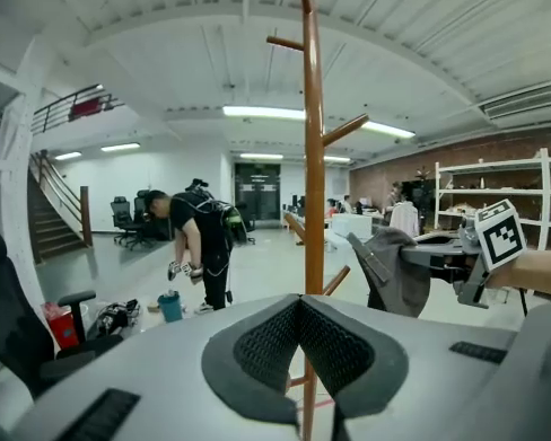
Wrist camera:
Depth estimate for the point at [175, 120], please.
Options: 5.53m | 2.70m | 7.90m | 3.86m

2.70m

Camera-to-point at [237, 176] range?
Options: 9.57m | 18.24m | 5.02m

5.02m

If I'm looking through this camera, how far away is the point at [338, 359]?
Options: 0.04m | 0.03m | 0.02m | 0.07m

0.07m

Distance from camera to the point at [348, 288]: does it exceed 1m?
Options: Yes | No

Yes

